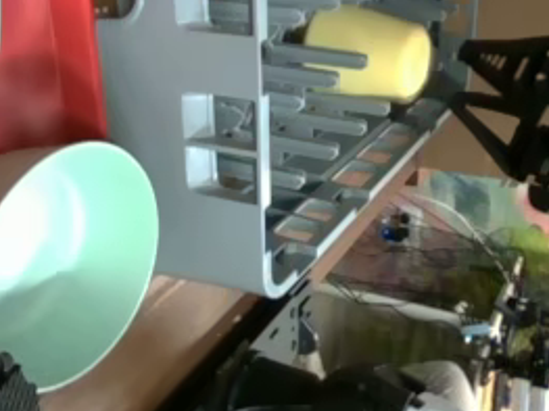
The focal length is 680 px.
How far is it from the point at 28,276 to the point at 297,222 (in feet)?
0.617

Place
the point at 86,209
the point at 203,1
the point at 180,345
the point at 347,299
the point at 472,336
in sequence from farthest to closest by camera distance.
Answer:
the point at 347,299 > the point at 472,336 > the point at 180,345 > the point at 86,209 > the point at 203,1

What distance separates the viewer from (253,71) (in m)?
0.344

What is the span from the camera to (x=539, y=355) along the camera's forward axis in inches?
84.24

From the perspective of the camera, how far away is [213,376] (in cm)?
55.4

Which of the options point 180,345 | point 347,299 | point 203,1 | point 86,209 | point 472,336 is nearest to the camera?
point 203,1

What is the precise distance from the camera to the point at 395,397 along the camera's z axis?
0.496 metres

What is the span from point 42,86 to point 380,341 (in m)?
2.670

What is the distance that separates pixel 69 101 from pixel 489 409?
7.053 feet

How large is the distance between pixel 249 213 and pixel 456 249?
2.640 metres

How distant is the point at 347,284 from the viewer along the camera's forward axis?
300.9 centimetres

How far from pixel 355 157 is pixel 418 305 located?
2.282 m

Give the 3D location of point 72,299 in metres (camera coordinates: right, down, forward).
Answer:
(-0.107, 0.050, 0.385)

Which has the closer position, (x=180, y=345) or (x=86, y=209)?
(x=86, y=209)

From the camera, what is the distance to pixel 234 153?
1.220 feet

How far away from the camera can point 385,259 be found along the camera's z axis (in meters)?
3.080

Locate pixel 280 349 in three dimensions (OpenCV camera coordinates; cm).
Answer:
(0.7, 12.7, 61.8)

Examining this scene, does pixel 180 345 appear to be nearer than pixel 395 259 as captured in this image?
Yes

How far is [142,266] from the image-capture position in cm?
38.5

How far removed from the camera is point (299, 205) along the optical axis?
511mm

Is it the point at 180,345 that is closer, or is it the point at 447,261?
the point at 180,345

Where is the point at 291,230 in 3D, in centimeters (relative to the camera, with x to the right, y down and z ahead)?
(1.3, 1.7, 48.5)

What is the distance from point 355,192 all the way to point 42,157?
277 mm
